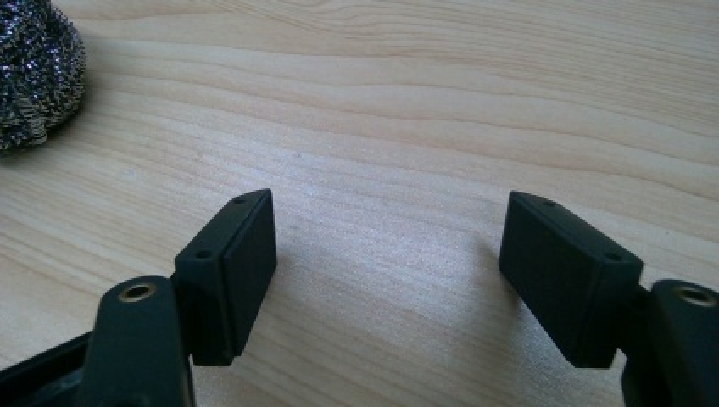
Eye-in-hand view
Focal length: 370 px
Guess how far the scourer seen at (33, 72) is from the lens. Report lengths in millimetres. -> around 114 millimeters
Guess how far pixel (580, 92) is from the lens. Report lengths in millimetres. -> around 143 millimeters
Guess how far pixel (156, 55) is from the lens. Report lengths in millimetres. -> around 148 millimeters
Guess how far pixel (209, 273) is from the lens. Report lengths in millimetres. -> around 62 millimeters
